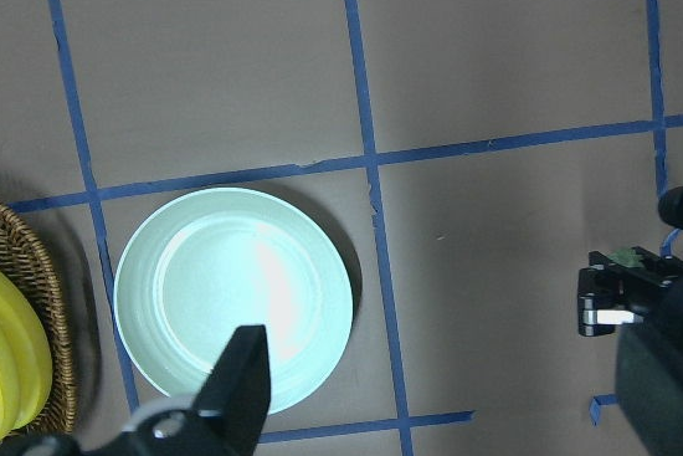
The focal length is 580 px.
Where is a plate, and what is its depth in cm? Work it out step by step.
Position in the image: (225, 259)
Endpoints: (117, 276), (352, 317)
Span in the image = √((352 - 117)² + (317 - 276)²) = 239 px
True span ≈ 19.7 cm
Distance from the camera = focal length × true span / span in the image = 580 × 19.7 / 239 = 47.8 cm
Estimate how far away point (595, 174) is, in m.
0.48
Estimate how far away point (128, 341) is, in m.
0.48
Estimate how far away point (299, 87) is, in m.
0.48
